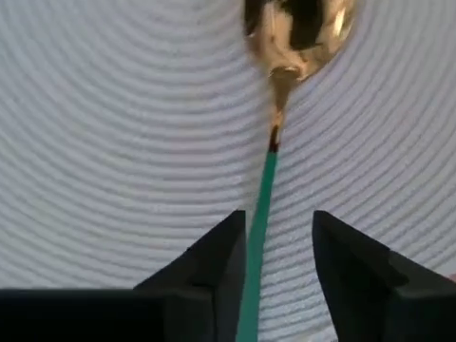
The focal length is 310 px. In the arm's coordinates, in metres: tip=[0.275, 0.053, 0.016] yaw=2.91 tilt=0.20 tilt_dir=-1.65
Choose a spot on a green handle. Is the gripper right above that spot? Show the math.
Green handle: at (256, 223)
Spot straight below the gripper: (278, 204)
Offset right in the image ≈ -0.009 m
Offset up in the image ≈ -0.008 m
Image right, in the arm's axes = (cos(yaw), sin(yaw)) = (cos(2.91), sin(2.91)) = (-0.973, 0.230)
Image up, in the arm's axes = (-sin(yaw), cos(yaw)) = (-0.230, -0.973)
Move = offset right * image right + offset up * image up = -0.009 * (-0.973, 0.230) + (-0.008) * (-0.230, -0.973) = (0.011, 0.006) m
New position = tip + move = (0.275, 0.053) + (0.011, 0.006) = (0.286, 0.059) m
Length of the move = sqrt(0.011^2 + 0.006^2) = 0.013 m
Lined up (within 0.02 m)? 0.013 < 0.02, so yes
